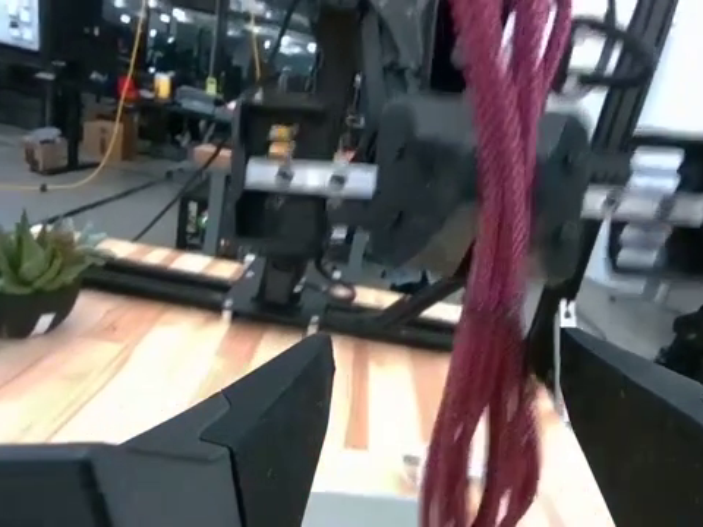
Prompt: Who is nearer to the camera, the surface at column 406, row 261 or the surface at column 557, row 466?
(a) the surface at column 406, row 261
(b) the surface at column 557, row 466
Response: (a)

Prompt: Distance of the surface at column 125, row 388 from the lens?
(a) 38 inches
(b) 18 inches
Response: (b)

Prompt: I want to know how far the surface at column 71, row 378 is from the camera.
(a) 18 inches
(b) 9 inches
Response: (a)

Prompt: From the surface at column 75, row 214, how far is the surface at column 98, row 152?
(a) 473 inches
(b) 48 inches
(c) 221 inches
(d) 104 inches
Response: (b)

